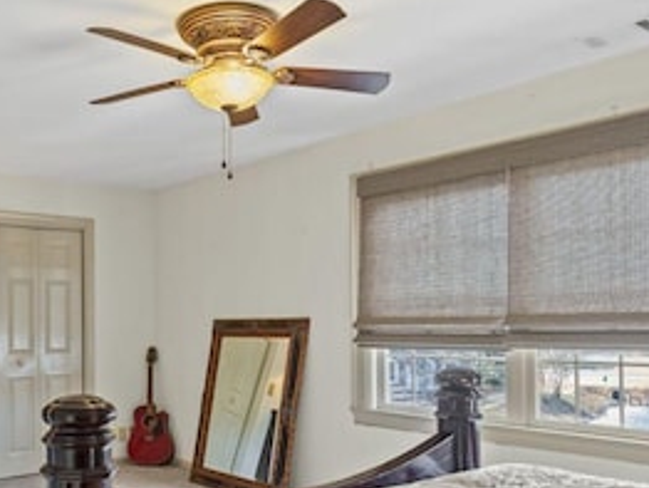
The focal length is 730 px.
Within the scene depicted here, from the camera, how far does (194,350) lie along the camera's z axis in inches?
225

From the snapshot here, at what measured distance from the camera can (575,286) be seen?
3.63 metres

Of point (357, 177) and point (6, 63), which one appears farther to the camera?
point (357, 177)

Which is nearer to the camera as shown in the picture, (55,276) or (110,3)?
(110,3)

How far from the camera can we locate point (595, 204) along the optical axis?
3.63 m

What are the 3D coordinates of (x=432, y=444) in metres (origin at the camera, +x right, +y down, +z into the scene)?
(0.34, 0.68, 2.52)

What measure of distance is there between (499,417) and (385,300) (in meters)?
0.91

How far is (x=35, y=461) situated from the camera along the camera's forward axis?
5.30 meters

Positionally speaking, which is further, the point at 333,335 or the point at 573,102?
the point at 333,335

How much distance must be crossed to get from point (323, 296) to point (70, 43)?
7.78 feet

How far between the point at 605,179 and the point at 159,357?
148 inches

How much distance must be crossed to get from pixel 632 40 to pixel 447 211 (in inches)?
45.3

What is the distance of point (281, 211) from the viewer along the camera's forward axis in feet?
16.9

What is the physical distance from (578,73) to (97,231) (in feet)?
12.1

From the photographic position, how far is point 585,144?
367 centimetres

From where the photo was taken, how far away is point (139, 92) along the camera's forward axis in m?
2.87

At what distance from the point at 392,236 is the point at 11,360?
10.0 ft

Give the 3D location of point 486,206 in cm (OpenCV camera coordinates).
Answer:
(78, -16, 403)

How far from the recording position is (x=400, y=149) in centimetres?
447

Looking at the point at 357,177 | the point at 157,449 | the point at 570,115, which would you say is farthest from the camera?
the point at 157,449

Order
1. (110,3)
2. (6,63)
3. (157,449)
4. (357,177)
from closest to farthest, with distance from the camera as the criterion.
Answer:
(110,3) < (6,63) < (357,177) < (157,449)

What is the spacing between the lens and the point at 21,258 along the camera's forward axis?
5.43m

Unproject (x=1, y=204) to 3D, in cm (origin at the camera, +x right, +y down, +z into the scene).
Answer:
(-246, -31, 530)
